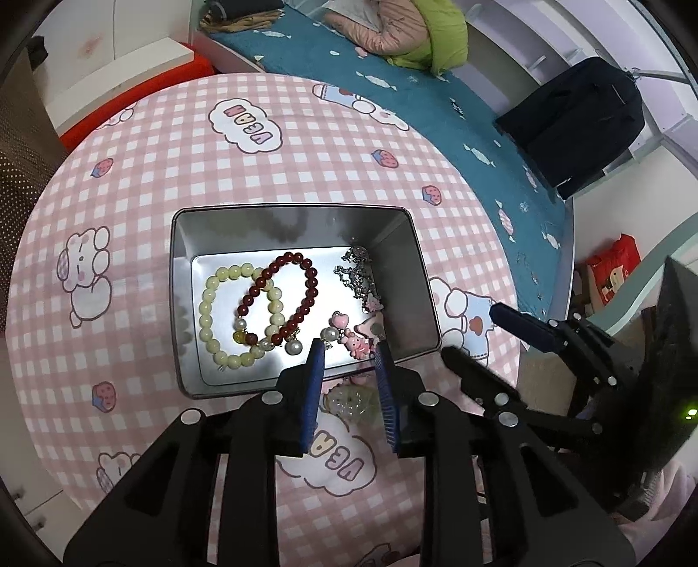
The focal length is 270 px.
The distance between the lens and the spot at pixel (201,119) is 20.4 centimeters.
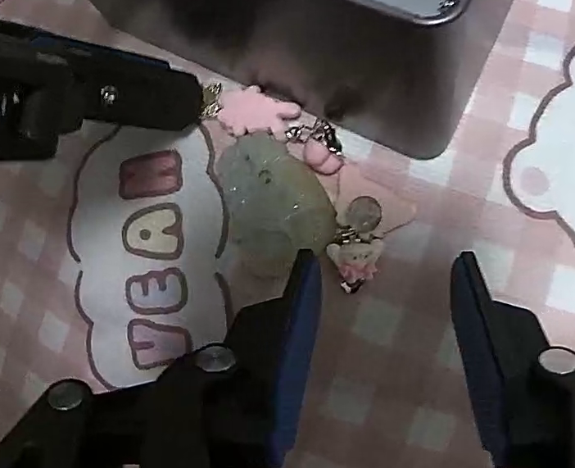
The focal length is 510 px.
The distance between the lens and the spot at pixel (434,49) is 8.4 centimeters.
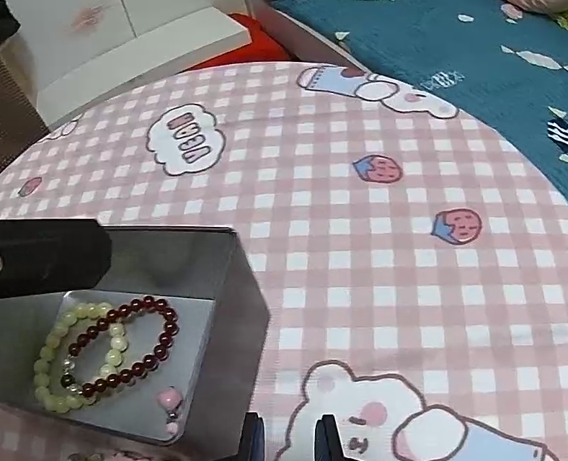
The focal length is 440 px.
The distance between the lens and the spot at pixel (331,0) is 111.8 centimeters.
